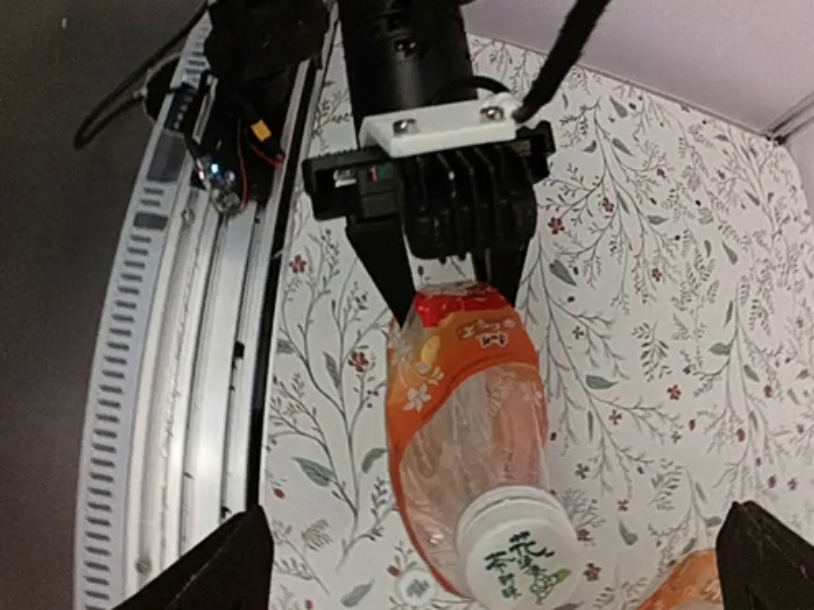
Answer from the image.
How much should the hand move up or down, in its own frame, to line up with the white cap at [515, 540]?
2.0 centimeters down

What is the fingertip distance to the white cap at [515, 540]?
2.6 centimeters

